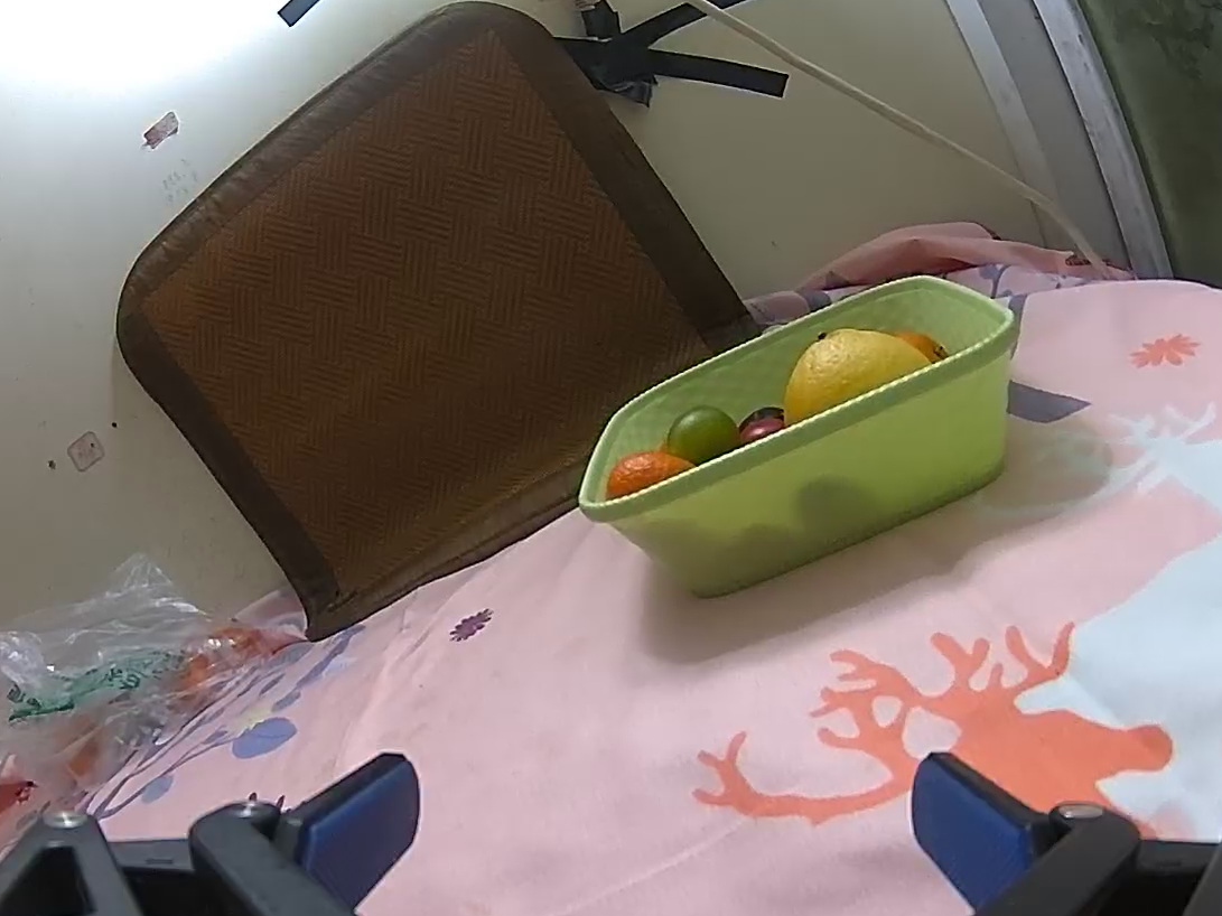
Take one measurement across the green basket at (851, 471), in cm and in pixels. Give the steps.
Physical size ≈ 15.0 cm
Opposite edges: (607, 524), (1012, 351)
Size in pixels = √((1012 - 607)² + (524 - 351)²) = 440 px
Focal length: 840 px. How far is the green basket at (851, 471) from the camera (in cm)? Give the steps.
Distance = focal length · physical size / size in pixels = 840 · 15.0 / 440 = 28.6 cm
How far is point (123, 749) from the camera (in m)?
0.514
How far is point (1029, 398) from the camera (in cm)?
32.4
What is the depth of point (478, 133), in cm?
49.1
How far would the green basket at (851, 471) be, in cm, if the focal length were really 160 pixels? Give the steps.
Distance = focal length · physical size / size in pixels = 160 · 15.0 / 440 = 5.5 cm
